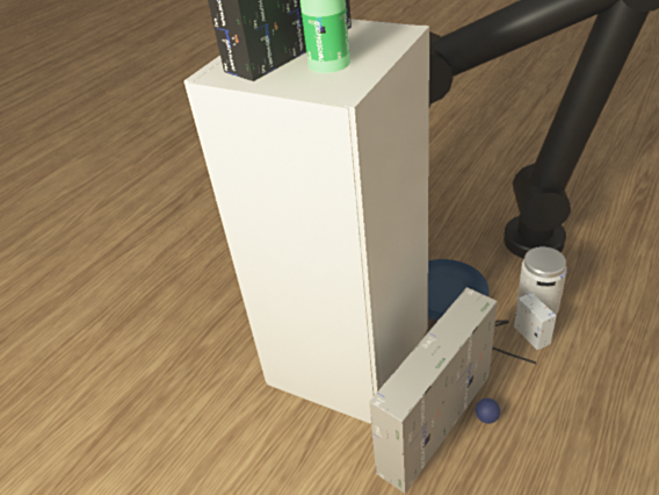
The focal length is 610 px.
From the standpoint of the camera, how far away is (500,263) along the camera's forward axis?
134.4cm

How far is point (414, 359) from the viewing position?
91.8 centimetres

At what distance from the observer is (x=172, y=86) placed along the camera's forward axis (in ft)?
7.23

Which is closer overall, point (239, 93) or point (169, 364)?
point (239, 93)

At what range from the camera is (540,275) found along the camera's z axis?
113.4 centimetres

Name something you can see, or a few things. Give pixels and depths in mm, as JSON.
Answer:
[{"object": "box", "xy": [432, 388], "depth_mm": 890}, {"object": "ball", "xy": [487, 410], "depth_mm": 1024}, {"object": "bottle", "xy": [325, 21], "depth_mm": 700}]

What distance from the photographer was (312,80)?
73.0 cm

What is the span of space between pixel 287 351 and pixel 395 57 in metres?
0.53

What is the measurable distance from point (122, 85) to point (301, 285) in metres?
1.66

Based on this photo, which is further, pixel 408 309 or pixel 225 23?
pixel 408 309

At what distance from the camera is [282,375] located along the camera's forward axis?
111.3 cm

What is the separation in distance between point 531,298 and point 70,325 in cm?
96.7

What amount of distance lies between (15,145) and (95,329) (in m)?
0.97

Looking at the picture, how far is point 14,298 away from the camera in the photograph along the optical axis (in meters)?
1.42

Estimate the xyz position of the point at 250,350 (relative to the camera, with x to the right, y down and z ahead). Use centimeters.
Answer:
(-15.9, 20.6, 122.8)

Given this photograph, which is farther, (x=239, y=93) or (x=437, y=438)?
(x=437, y=438)

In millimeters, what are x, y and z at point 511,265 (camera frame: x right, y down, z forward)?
(402, 40, 1335)

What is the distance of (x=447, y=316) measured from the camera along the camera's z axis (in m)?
0.97
